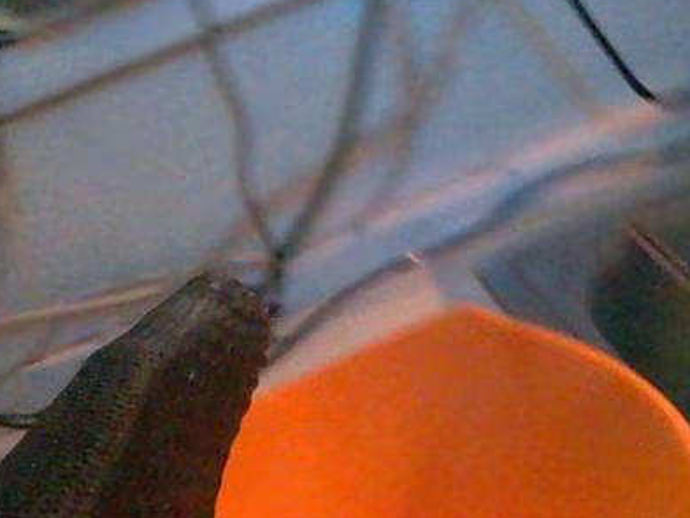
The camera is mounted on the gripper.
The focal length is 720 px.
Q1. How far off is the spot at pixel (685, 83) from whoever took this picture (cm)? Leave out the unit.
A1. 50.4

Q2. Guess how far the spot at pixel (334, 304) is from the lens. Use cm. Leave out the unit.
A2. 51.4

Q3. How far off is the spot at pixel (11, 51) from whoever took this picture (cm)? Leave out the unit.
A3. 46.2

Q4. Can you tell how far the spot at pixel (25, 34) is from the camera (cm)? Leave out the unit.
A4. 45.7

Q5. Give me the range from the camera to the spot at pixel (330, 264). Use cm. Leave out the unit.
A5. 53.0

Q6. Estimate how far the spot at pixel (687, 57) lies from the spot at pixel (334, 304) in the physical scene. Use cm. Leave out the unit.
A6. 31.8

